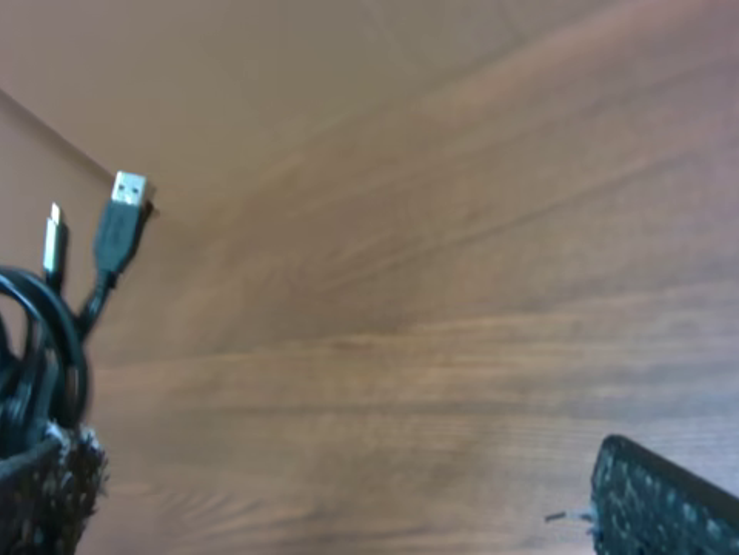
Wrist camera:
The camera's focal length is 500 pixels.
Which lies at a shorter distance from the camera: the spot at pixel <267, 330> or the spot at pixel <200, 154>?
spot at pixel <267, 330>

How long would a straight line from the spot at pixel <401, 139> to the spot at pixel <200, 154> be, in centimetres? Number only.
42.5

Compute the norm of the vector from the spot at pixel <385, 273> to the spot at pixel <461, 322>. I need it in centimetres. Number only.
11.9

